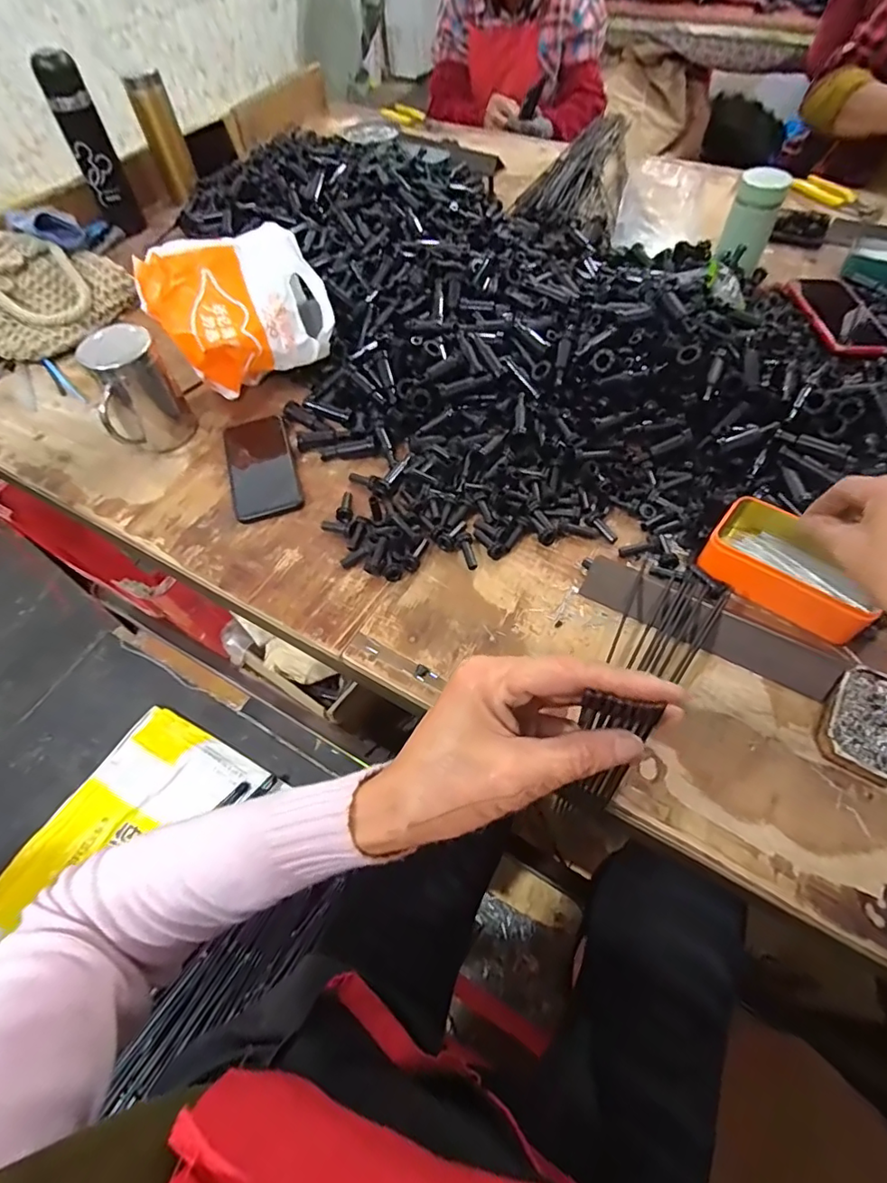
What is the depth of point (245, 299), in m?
0.60
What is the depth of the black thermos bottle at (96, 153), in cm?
88.6
